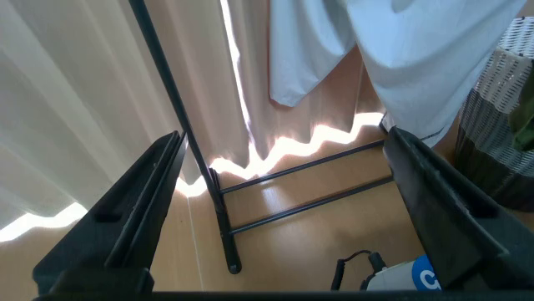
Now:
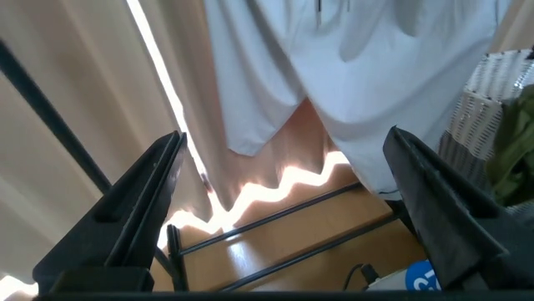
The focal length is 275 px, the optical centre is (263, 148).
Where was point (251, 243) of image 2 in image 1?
[282, 188]
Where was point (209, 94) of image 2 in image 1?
[262, 44]
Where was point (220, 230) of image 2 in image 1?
[256, 175]
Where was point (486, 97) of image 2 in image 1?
[518, 54]
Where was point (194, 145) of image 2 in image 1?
[244, 94]
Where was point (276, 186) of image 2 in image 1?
[307, 141]
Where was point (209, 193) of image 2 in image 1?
[249, 142]
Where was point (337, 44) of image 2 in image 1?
out of view
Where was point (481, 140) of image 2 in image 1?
[508, 95]
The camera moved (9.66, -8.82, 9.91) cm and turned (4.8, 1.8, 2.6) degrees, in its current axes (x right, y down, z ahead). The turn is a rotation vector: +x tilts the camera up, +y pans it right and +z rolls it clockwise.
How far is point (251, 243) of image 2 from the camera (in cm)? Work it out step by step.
In image 1: (282, 188)
Lens distortion: small
Without the rotation = (282, 188) rotated by (-4.8, -1.8, -2.6) degrees = (276, 211)
Parallax in y = 211 - 243 = -32 px
Pixels from centre = 211 - 148 = 63 px
Depth = (focal length · move down - pixels from centre · move ahead) / parallax = (275 · (-8.82) - 63 · 9.91) / (-32) = (-2425.5 - 624.33) / (-32) = -3049.83 / (-32) = 95.3 cm
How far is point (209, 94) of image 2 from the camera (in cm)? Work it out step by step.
In image 1: (262, 44)
Lens distortion: small
Without the rotation = (262, 44) rotated by (-4.8, -1.8, -2.6) degrees = (249, 70)
Parallax in x = 249 - 209 = 40 px
Pixels from centre = 249 - 263 = -14 px
Depth = (focal length · move right - pixels from centre · move ahead) / parallax = (275 · 9.66 - (-14) · 9.91) / 40 = (2656.5 - (-138.74)) / 40 = 2795.24 / 40 = 69.9 cm
